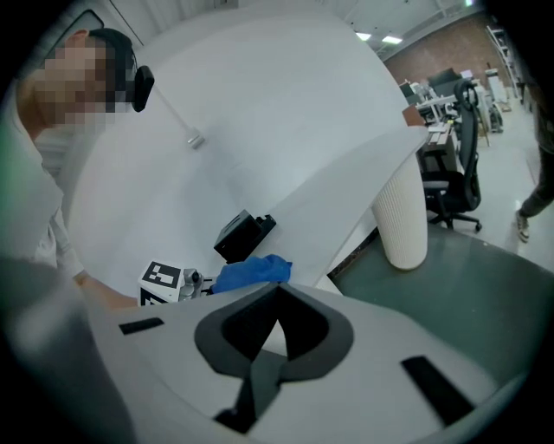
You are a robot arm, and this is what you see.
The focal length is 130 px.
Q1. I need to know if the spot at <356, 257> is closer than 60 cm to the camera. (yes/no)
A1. no

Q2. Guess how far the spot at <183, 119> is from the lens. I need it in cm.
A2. Maybe 51.3 cm.

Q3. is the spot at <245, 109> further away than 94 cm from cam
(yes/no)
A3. no

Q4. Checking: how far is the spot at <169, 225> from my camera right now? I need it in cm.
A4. Around 63.1 cm.

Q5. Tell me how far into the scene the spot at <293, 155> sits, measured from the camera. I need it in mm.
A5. Close to 685 mm.

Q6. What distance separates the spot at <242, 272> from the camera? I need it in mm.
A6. 217 mm.

